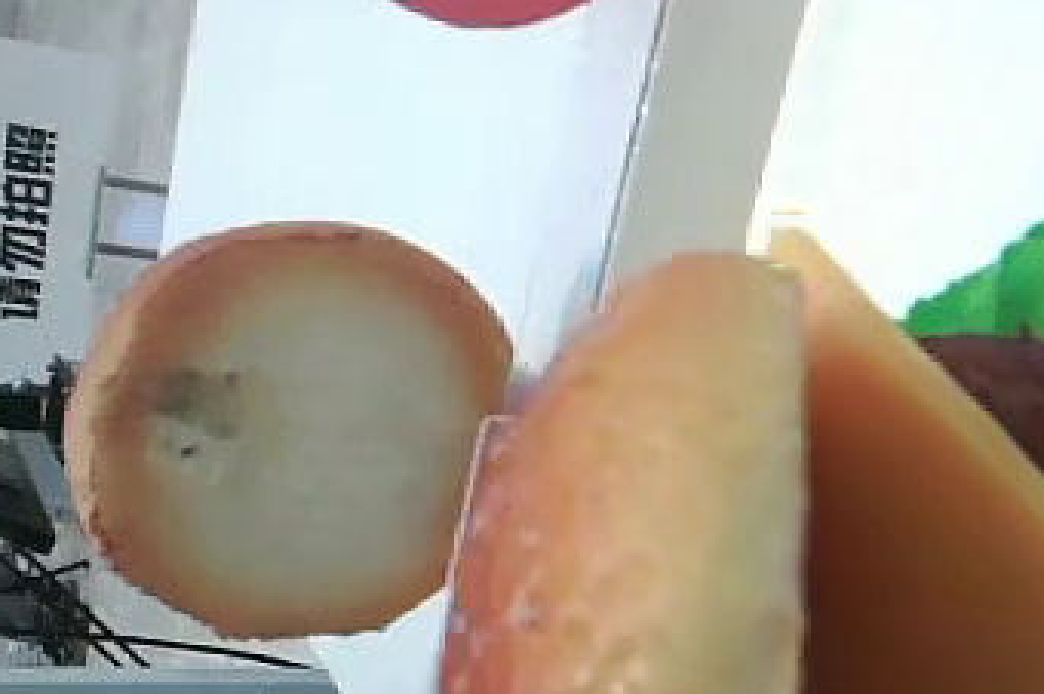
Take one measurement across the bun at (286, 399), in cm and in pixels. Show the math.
Physical size ≈ 9.0 cm
Endpoints: (211, 626), (343, 230)
Apparent size = √((343 - 211)² + (626 - 230)²) = 417 px
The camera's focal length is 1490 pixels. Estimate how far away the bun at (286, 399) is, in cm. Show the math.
Depth = focal length × physical size / apparent size = 1490 × 9.0 / 417 = 32.2 cm
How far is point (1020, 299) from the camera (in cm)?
18.4
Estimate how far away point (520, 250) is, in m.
0.379
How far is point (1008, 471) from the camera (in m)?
0.131
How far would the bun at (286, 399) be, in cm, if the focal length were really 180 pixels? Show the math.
Depth = focal length × physical size / apparent size = 180 × 9.0 / 417 = 3.9 cm
